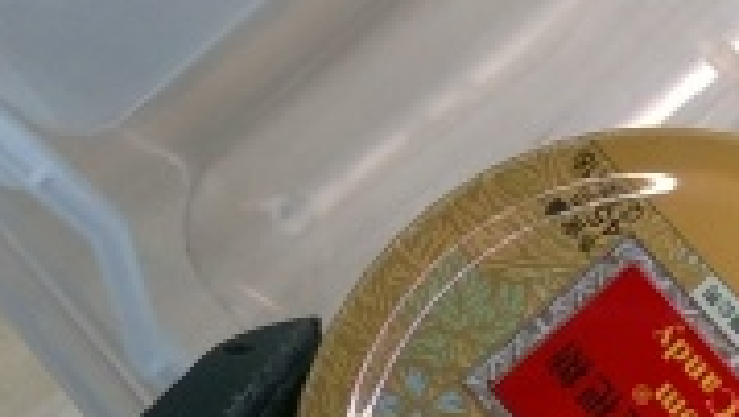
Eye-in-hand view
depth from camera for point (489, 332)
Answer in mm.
78
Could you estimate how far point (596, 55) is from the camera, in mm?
236
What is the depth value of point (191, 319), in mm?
239
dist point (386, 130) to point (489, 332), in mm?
168
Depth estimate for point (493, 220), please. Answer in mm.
81
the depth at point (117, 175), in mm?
258
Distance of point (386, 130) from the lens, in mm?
243
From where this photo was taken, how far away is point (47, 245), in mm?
257
